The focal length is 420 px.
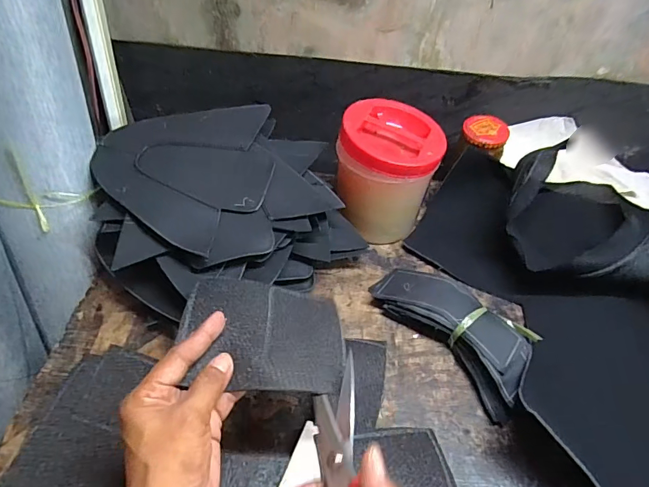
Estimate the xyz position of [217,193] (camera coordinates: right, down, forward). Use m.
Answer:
(-0.117, -0.054, 0.461)

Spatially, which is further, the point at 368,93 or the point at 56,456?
the point at 368,93

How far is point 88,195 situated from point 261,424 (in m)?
0.313

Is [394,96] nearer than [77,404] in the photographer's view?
No

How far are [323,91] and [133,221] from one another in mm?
324

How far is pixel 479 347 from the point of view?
16.44 inches

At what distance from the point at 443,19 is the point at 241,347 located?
0.466 m

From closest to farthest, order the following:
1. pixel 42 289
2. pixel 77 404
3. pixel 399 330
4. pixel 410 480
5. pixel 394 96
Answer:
pixel 410 480, pixel 77 404, pixel 399 330, pixel 42 289, pixel 394 96

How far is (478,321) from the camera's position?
43.6cm

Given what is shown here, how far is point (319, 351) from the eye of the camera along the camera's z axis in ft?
1.099

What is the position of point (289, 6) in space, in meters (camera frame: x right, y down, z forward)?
(-0.044, -0.302, 0.537)

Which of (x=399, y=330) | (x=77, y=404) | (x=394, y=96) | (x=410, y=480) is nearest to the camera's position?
(x=410, y=480)

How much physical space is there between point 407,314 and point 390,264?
91 millimetres

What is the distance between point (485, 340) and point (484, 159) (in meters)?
0.249

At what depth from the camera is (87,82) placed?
50.2 cm

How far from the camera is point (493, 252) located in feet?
1.788

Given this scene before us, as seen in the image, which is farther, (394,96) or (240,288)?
(394,96)

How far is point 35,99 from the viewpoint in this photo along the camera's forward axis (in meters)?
0.398

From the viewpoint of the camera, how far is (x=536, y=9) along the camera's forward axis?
50.9cm

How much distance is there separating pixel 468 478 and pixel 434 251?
0.992ft

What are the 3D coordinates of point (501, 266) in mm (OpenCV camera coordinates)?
(225, 30, 536)

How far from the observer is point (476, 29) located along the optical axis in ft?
1.745

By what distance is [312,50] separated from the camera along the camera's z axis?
57.2 cm
